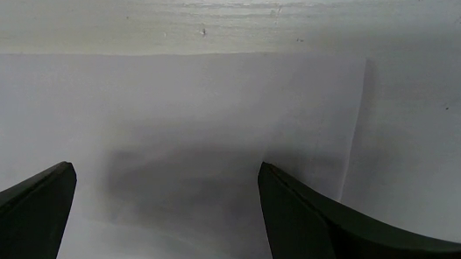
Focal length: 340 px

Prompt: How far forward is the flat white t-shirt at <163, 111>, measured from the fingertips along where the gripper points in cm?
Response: 3.4 cm

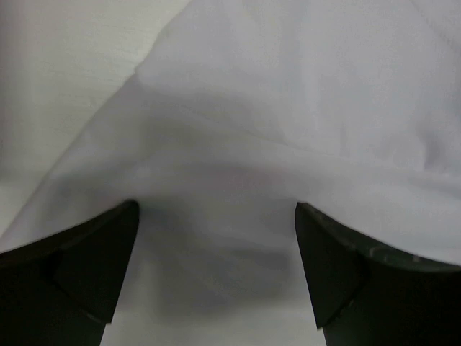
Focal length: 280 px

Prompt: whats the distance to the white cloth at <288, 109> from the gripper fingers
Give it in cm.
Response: 6.4 cm

